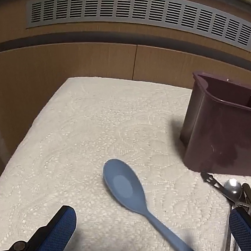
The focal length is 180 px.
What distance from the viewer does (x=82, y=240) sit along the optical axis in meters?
0.139

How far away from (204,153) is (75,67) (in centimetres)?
38.8

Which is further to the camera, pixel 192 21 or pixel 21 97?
pixel 21 97

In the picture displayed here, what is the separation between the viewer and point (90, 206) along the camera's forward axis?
0.558ft

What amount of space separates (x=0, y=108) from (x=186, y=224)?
26.03 inches

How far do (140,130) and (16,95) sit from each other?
1.491 ft

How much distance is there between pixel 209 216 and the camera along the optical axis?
0.536ft

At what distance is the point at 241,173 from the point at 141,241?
169 mm

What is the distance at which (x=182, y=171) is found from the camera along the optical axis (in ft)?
0.710

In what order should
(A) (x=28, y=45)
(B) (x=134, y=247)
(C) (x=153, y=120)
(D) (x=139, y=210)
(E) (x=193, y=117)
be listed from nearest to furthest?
(B) (x=134, y=247)
(D) (x=139, y=210)
(E) (x=193, y=117)
(C) (x=153, y=120)
(A) (x=28, y=45)

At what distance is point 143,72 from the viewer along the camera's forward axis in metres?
0.447

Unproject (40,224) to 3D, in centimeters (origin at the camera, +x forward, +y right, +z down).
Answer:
(14.7, -8.9, 9.4)

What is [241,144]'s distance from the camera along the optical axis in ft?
0.592

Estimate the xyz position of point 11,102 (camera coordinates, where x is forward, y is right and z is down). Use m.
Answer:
(0.523, -0.386, -0.090)

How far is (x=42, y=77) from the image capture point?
47.0 cm

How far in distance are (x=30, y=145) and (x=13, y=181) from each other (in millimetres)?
63

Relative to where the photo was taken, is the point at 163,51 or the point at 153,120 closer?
the point at 153,120

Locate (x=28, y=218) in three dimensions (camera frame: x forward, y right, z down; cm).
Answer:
(15.1, -10.5, 9.0)

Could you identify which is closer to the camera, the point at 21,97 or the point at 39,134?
the point at 39,134

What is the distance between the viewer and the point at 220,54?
0.395 m

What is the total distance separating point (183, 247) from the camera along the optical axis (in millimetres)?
130

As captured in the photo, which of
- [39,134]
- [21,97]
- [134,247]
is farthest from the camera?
[21,97]

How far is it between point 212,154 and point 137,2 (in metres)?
0.363
